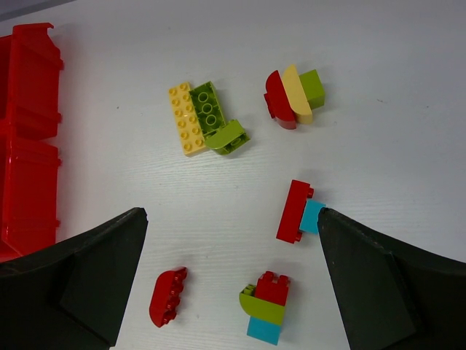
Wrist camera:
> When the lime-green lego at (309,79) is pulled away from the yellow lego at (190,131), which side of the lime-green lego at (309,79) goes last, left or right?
left
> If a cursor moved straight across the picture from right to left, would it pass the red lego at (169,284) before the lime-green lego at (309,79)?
no
